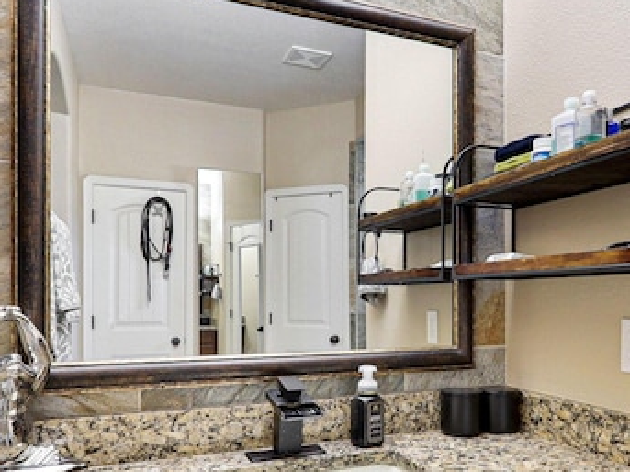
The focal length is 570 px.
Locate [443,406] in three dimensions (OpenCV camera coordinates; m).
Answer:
(0.35, 0.47, 1.48)

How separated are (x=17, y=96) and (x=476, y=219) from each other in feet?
3.85

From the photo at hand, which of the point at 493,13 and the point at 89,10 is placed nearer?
the point at 89,10

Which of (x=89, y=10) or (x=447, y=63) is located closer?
(x=89, y=10)

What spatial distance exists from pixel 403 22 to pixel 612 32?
557mm

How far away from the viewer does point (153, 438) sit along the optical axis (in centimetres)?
131

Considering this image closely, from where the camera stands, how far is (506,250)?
1.63 m

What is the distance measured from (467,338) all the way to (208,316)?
2.40 feet

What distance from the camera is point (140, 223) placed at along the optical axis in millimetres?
1402

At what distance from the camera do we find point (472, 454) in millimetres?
1277

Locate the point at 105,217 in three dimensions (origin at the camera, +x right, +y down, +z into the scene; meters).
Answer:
(-0.47, -0.04, 1.39)

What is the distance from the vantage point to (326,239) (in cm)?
154

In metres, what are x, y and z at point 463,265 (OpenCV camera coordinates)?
(0.39, 0.08, 1.44)

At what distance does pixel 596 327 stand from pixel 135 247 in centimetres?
112

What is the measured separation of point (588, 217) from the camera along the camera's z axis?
1.35 meters

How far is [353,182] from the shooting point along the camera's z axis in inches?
62.4

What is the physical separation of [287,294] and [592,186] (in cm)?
80

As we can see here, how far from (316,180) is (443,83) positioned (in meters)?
0.49

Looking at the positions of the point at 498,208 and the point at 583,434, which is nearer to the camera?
the point at 583,434

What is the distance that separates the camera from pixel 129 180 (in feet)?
4.61

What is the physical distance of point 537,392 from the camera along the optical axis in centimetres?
148
